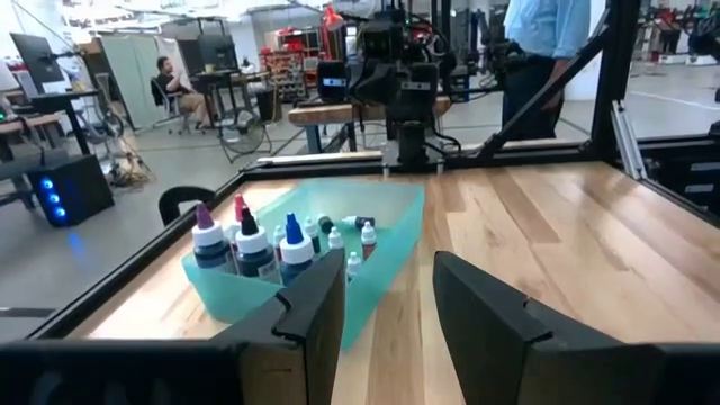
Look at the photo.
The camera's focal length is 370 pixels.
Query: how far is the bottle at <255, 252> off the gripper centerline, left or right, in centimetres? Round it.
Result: Looks like 11 centimetres to the left.
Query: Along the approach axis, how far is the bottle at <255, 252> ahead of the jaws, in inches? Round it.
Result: 8 inches.
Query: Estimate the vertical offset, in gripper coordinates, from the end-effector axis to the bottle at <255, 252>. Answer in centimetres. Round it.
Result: Move the gripper 10 centimetres down.
